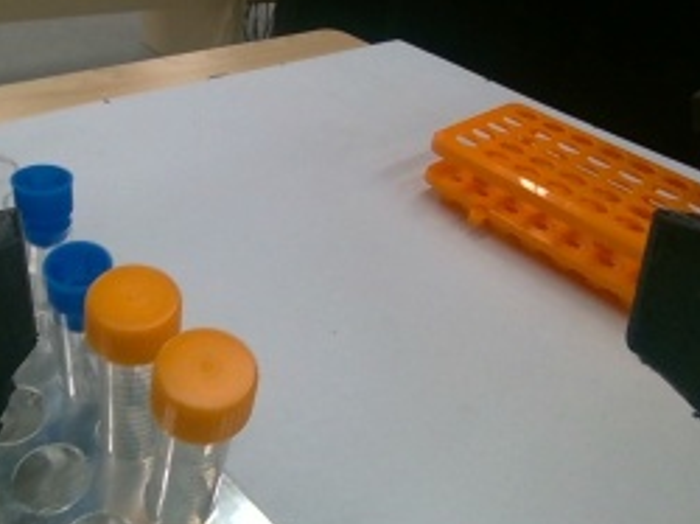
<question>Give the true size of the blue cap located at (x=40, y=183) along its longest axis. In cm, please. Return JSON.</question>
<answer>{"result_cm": 2.2}</answer>
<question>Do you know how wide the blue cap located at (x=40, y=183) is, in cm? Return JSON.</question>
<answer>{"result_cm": 1.4}</answer>
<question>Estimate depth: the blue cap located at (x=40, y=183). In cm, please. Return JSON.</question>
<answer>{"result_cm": 16.5}</answer>
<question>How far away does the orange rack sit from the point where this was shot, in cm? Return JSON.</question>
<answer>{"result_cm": 38.0}</answer>
